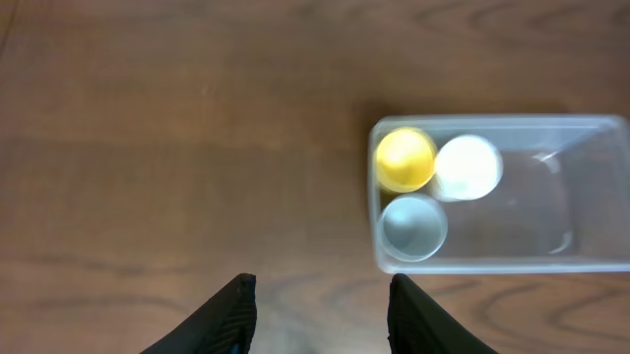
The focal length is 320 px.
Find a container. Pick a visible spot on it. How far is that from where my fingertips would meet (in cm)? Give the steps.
Where the fingertips would meet: pixel (314, 290), depth ≈ 9.5 cm
Container: pixel (547, 224), depth ≈ 46.2 cm
Ahead = object depth − fingertip depth = 46.2 − 9.5 = 36.7 cm
Right of the fingertips ≈ 33.7 cm
Down from the fingertips ≈ 3.5 cm
Straight-line distance = √(ahead² + right² + down²) = √(36.7² + 33.7² + 3.5²) = 49.9 cm
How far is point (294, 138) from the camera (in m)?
0.503
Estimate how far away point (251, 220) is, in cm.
47.5
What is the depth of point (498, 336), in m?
0.431
